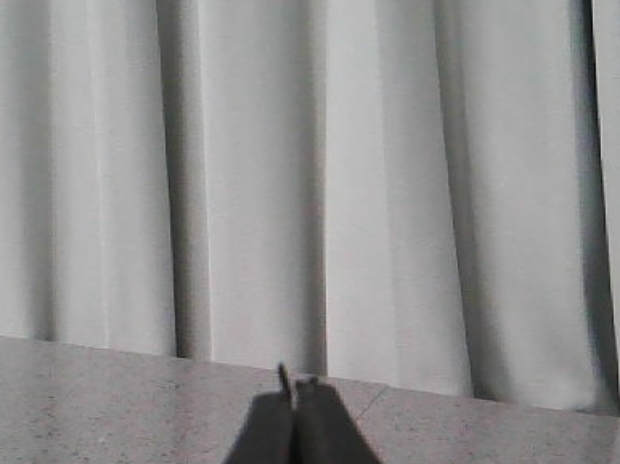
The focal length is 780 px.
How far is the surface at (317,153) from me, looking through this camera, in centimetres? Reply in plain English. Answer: Seen from the camera, the surface at (317,153) lies at a depth of 73.6 cm.
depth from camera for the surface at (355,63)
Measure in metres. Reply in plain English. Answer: The camera sees the surface at (355,63) at a depth of 0.675 m.
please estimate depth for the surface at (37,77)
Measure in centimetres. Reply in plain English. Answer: The range from the camera to the surface at (37,77) is 82.5 cm.
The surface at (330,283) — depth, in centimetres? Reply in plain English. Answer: Measured from the camera, the surface at (330,283) is 71.7 cm away.
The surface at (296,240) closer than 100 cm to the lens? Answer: Yes
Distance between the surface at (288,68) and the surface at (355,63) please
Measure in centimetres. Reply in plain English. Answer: The distance from the surface at (288,68) to the surface at (355,63) is 7.9 cm.
